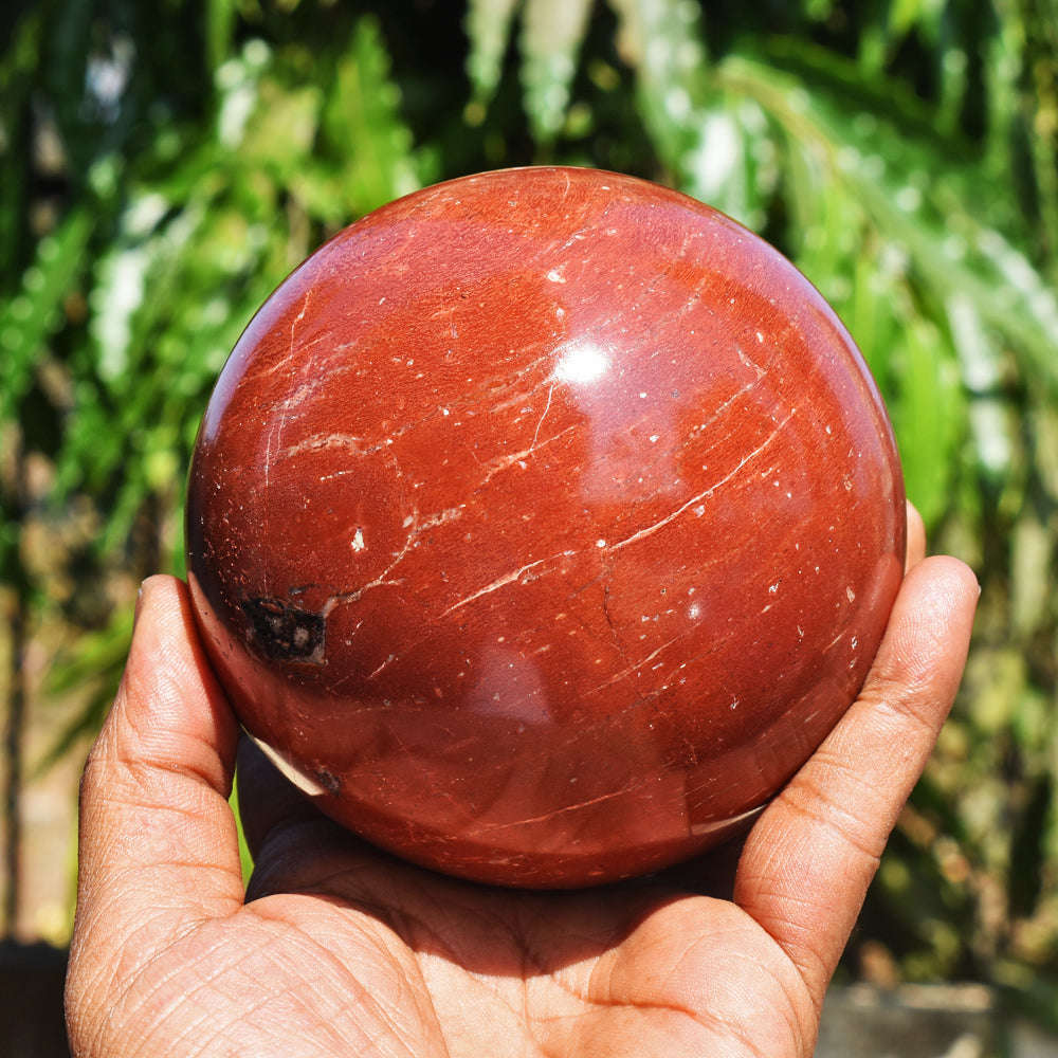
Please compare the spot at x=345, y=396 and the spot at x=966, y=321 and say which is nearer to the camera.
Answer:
spot at x=345, y=396
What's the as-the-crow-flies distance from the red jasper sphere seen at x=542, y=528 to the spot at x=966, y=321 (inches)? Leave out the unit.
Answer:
6.3
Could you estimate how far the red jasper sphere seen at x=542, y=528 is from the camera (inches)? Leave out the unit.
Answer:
10.6
